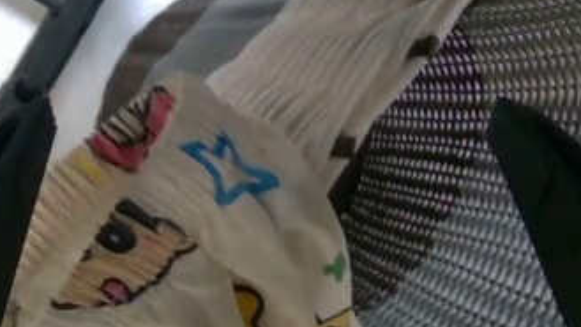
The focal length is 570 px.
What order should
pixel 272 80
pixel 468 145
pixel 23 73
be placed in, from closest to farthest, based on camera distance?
pixel 272 80 < pixel 23 73 < pixel 468 145

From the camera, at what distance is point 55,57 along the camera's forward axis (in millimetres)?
484

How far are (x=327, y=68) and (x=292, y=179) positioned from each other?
47 mm

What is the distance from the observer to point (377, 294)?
1.871 ft

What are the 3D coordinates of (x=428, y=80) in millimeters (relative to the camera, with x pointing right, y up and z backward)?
(143, 89, -618)

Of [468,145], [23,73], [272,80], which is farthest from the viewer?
[468,145]

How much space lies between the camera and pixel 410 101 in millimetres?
638

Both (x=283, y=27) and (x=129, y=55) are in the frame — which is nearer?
(x=283, y=27)

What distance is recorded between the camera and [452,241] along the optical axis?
567mm

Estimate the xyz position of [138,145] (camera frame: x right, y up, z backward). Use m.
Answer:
(-0.039, 0.005, -0.143)

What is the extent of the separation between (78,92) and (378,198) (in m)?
0.34

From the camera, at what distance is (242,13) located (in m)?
0.33

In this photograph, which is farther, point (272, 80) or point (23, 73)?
point (23, 73)

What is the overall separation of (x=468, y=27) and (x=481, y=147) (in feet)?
0.39

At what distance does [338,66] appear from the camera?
17.5 centimetres

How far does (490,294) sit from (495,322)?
0.090 ft

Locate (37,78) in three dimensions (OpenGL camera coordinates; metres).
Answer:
(-0.224, 0.075, -0.480)

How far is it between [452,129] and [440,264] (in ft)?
0.46

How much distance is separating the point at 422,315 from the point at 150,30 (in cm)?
35.0

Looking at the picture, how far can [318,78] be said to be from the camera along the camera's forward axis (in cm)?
18.1

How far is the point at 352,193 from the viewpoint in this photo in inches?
26.32

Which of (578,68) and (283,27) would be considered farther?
(578,68)

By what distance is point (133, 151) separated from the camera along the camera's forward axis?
143 mm
